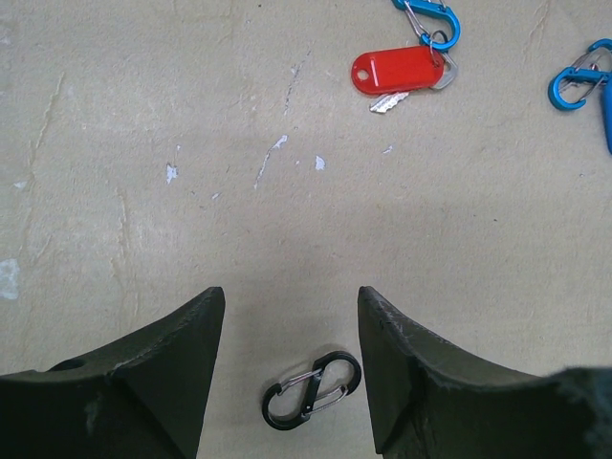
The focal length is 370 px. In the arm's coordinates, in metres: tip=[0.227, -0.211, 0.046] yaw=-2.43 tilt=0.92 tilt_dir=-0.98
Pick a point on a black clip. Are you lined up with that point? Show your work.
Black clip: pixel (279, 423)
Spot straight below the gripper: (282, 289)
Gap right in the picture ≈ 0.000 m
Gap up in the picture ≈ -0.063 m
Picture right, in the arm's axes = (cos(yaw), sin(yaw)) = (cos(-2.43), sin(-2.43)) = (-0.757, -0.653)
Picture up, in the arm's axes = (-sin(yaw), cos(yaw)) = (0.653, -0.757)
Move = gap right × picture right + gap up × picture up = 0.000 × (-0.757, -0.653) + (-0.063) × (0.653, -0.757) = (-0.041, 0.048) m
Target = tip + move = (0.227, -0.211) + (-0.041, 0.048) = (0.186, -0.163) m
Distance to move = √((-0.041)² + 0.048²) = 0.063 m
Lined up (within 0.02 m)? 0.063 ≥ 0.02, so no
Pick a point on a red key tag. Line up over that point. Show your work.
Red key tag: pixel (403, 69)
Spot straight below the gripper: (282, 289)
Gap right in the picture ≈ 0.060 m
Gap up in the picture ≈ 0.112 m
Picture right, in the arm's axes = (cos(yaw), sin(yaw)) = (cos(-2.43), sin(-2.43)) = (-0.757, -0.653)
Picture up, in the arm's axes = (-sin(yaw), cos(yaw)) = (0.653, -0.757)
Move = gap right × picture right + gap up × picture up = 0.060 × (-0.757, -0.653) + 0.112 × (0.653, -0.757) = (0.028, -0.124) m
Target = tip + move = (0.227, -0.211) + (0.028, -0.124) = (0.255, -0.335) m
Distance to move = √(0.028² + (-0.124)²) = 0.127 m
Lined up to begin with (within 0.02 m)? 0.127 ≥ 0.02, so no
